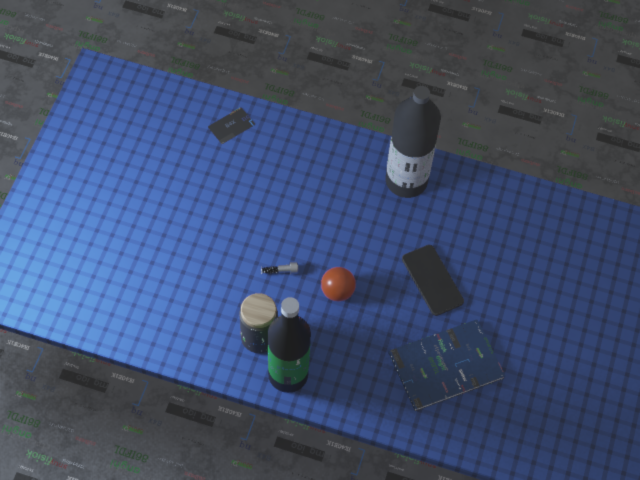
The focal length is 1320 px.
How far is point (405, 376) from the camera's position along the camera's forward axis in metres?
2.482

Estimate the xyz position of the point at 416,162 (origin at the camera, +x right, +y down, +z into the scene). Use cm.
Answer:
(18.8, -15.1, 256.0)

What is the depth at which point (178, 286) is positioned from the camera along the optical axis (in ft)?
8.428

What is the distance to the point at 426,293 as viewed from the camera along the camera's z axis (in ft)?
8.431

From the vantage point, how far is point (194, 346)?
98.80 inches

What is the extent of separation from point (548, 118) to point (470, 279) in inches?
49.31

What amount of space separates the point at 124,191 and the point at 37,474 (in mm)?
890

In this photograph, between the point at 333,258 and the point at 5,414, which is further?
the point at 5,414

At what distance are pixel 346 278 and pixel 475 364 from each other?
29.4 centimetres

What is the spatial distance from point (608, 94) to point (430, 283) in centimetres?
142.7

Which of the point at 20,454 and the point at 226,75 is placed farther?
the point at 226,75

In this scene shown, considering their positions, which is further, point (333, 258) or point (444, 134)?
point (444, 134)

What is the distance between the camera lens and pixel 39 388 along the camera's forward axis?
129.47 inches

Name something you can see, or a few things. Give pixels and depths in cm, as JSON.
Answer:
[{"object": "jar", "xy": [256, 321], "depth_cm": 239.8}, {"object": "card", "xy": [231, 125], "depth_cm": 274.9}]

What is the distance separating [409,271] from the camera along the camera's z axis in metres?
2.593

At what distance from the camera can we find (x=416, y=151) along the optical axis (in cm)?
252.4

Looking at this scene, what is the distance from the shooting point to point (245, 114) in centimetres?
276.3

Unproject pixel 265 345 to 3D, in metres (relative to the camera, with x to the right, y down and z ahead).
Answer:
(-0.102, 0.198, 2.474)
